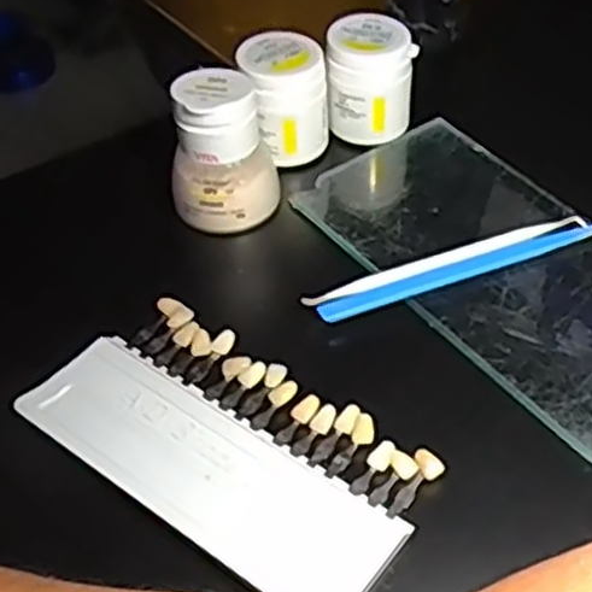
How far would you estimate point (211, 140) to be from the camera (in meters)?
0.393

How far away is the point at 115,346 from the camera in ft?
1.216

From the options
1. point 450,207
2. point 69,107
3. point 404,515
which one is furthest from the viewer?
point 69,107

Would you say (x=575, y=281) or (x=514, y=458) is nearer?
(x=514, y=458)

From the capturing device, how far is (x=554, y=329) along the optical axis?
37.0 centimetres

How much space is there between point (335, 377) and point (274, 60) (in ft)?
0.531

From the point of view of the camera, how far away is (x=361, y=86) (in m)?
0.439

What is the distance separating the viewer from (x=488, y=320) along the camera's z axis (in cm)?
37.6

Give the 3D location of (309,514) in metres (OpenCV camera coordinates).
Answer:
(0.005, 0.079, 0.322)

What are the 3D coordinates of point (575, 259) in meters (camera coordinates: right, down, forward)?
(0.127, -0.016, 0.393)

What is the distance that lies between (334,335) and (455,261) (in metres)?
0.065

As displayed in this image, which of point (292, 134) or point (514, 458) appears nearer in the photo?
point (514, 458)

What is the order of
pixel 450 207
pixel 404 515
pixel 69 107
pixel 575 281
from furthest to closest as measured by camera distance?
pixel 69 107 > pixel 450 207 > pixel 575 281 > pixel 404 515

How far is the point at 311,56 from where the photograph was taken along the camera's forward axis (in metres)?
0.430

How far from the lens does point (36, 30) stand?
84.6 centimetres

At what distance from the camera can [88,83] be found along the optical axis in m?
0.924

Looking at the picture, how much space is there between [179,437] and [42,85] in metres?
0.632

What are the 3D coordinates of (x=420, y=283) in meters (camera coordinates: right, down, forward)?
(0.055, -0.005, 0.386)

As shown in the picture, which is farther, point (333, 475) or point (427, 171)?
point (427, 171)

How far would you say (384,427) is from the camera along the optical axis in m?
0.335

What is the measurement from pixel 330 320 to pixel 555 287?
101 millimetres

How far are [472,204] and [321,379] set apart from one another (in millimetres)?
130

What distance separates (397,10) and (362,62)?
13.2 centimetres
